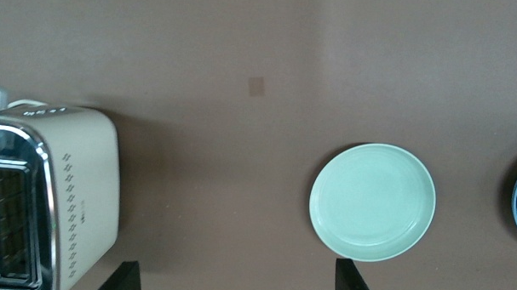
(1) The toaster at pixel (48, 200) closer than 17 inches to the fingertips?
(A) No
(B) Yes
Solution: (B)
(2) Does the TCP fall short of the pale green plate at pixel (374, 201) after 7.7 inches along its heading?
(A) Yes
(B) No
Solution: (A)
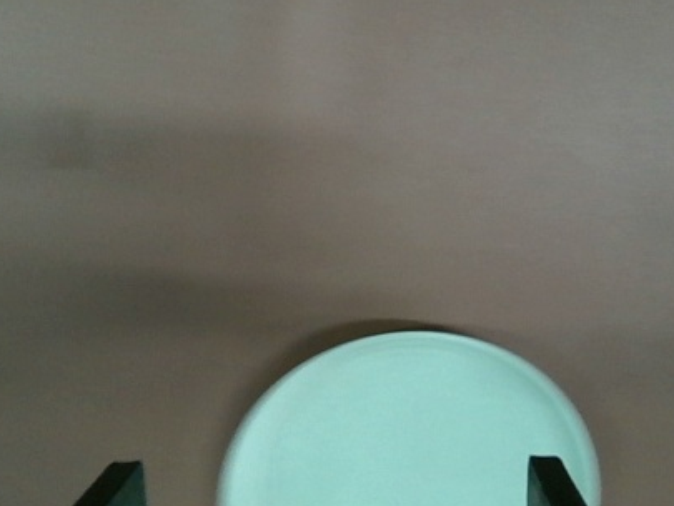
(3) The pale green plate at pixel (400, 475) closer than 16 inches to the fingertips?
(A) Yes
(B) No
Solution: (A)
